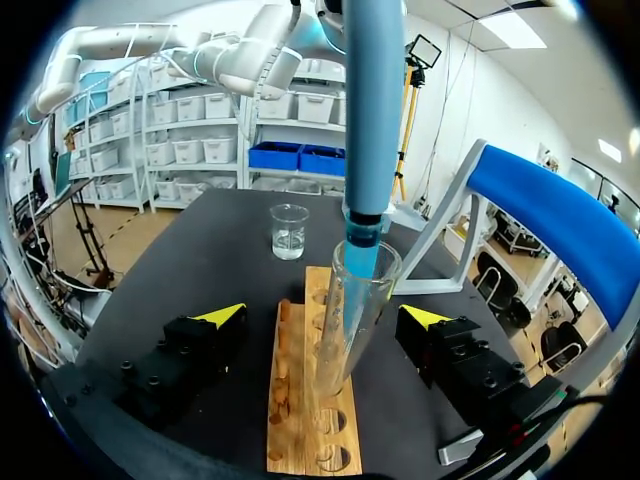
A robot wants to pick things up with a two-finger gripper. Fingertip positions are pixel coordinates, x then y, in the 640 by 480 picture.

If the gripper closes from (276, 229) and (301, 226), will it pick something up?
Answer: No

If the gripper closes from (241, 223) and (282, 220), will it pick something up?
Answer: No

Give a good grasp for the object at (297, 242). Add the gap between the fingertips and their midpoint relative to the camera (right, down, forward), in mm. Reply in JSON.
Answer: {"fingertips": [[264, 226], [313, 228]], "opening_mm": 87, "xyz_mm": [-63, -12, 367]}

